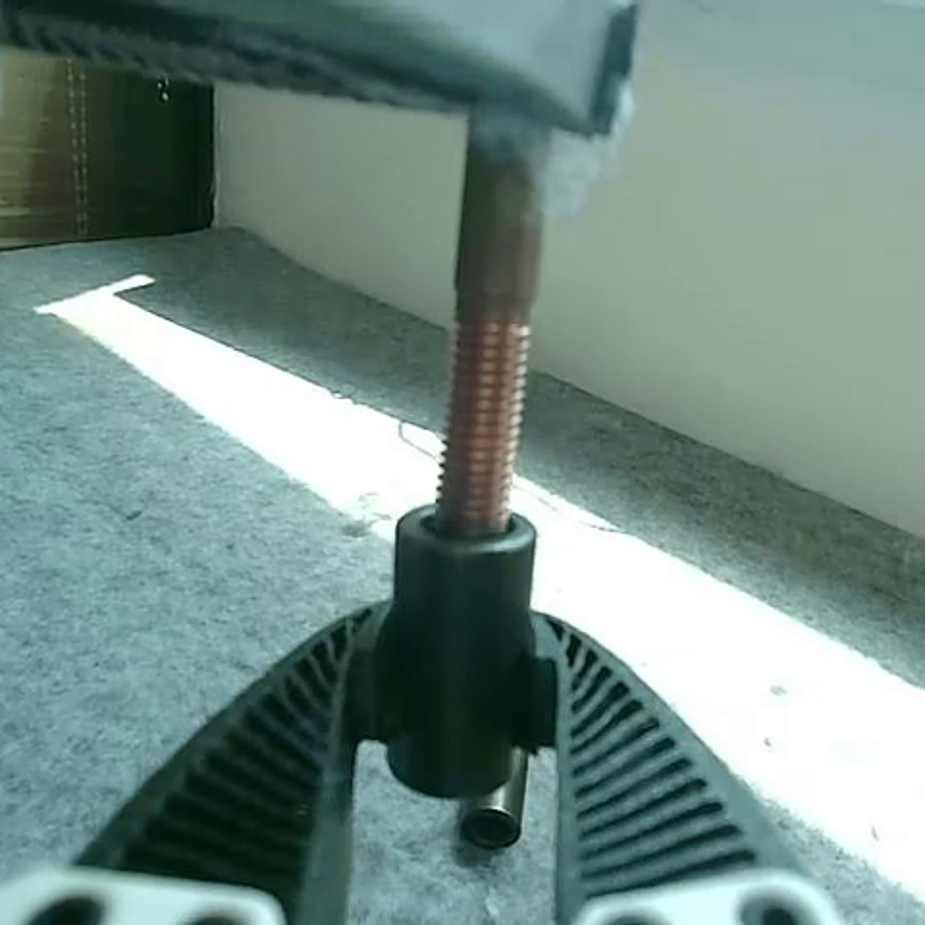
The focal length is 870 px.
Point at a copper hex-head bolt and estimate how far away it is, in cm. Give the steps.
Location: (502, 203)
Edges: (473, 536), (509, 139)
Apparent size = sqrt((509 - 473)**2 + (536 - 139)**2) = 399 px
True size ~ 5.1 cm
Depth = focal length * true size / apparent size = 870 * 5.1 / 399 = 11.1 cm
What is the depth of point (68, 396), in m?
0.462
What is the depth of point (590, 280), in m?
0.550
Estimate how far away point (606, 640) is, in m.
0.351
